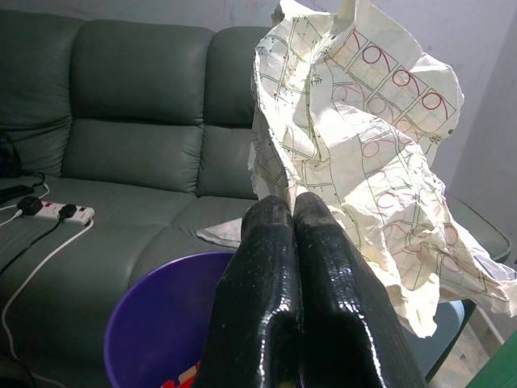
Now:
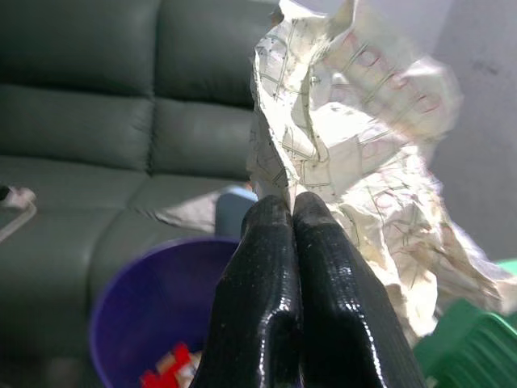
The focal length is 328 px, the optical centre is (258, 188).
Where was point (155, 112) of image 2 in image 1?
[204, 139]
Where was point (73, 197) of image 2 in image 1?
[126, 215]
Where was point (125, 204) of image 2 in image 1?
[170, 222]
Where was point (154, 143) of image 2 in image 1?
[202, 167]
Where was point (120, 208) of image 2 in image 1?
[165, 225]
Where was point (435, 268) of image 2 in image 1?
moved
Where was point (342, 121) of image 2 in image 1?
moved
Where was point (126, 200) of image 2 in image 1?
[171, 218]
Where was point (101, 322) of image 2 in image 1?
[115, 320]
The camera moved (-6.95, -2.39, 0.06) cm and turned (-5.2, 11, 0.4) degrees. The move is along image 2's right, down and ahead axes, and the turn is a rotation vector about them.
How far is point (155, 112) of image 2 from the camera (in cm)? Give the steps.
In image 1: (204, 139)
Lens distortion: small
With the camera's turn undone = (204, 139) rotated by (5.2, -11, -0.4) degrees = (134, 105)
Disparity in x = 134 - 155 = -21 px
Pixels from centre = 134 - 258 = -124 px
Depth = (focal length × move right - pixels from centre × move ahead) / disparity = (328 × (-6.95) - (-124) × 0.06) / (-21) = (-2279.6 - (-7.44)) / (-21) = -2272.16 / (-21) = 108.2 cm
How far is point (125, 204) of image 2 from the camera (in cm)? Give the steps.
In image 1: (170, 222)
Lens distortion: small
With the camera's turn undone = (170, 222) rotated by (5.2, -11, -0.4) degrees = (99, 194)
Disparity in x = 99 - 125 = -26 px
Pixels from centre = 99 - 258 = -159 px
Depth = (focal length × move right - pixels from centre × move ahead) / disparity = (328 × (-6.95) - (-159) × 0.06) / (-26) = (-2279.6 - (-9.54)) / (-26) = -2270.06 / (-26) = 87.3 cm
